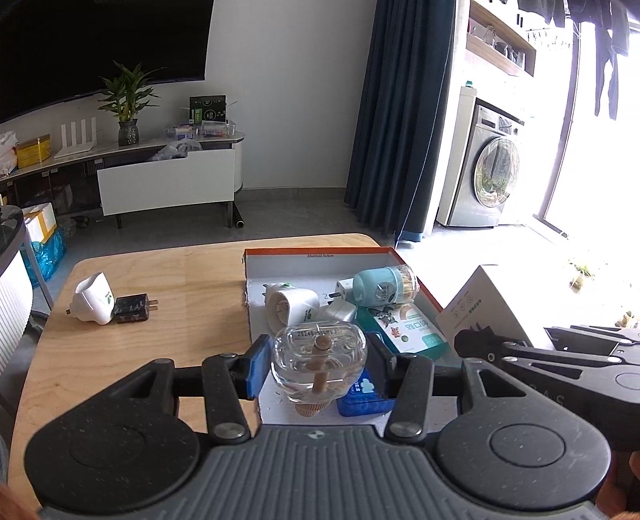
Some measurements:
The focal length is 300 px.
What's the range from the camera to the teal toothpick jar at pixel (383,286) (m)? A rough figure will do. 0.33m
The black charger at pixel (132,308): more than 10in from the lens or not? Yes
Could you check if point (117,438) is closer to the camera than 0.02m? No
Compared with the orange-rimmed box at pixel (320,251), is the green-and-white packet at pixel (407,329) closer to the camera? Yes
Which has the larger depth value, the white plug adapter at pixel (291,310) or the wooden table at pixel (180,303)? The wooden table
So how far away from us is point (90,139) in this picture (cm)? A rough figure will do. 108cm
